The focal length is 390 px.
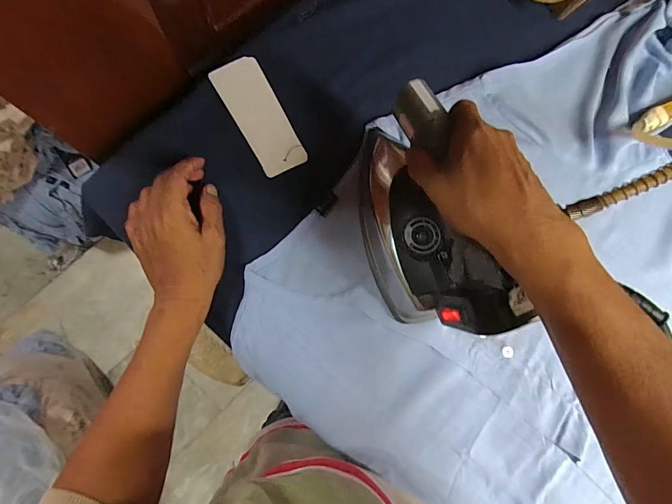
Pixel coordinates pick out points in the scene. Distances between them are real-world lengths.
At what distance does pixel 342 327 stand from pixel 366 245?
84 mm

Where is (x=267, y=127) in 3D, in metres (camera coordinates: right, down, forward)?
(-0.068, -0.124, 0.386)

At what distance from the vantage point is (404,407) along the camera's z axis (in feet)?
1.23

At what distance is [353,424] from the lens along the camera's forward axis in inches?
14.41

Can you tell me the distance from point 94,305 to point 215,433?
51.2 centimetres

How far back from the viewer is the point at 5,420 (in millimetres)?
792

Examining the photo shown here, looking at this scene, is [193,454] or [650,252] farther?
[193,454]

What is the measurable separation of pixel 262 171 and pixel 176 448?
103.5 cm

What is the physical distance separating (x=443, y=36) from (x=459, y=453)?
431mm

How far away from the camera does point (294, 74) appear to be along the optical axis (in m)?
0.40

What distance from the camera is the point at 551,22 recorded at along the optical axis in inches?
17.64

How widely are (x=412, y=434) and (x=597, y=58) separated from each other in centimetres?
45.4

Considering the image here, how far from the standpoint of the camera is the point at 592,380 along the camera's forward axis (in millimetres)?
206

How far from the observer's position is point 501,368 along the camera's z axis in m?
0.39

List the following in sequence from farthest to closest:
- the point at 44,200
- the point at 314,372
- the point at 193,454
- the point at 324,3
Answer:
the point at 193,454
the point at 44,200
the point at 324,3
the point at 314,372

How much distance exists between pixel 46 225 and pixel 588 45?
43.77 inches

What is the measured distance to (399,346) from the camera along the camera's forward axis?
1.245ft

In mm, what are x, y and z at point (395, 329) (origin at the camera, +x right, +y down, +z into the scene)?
(58, 76, 380)

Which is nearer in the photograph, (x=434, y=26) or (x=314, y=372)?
(x=314, y=372)

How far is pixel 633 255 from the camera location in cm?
43.1

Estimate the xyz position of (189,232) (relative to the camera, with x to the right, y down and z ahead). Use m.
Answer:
(-0.121, -0.016, 0.321)

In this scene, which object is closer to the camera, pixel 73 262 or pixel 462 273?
pixel 462 273

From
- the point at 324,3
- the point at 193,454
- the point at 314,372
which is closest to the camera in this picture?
the point at 314,372
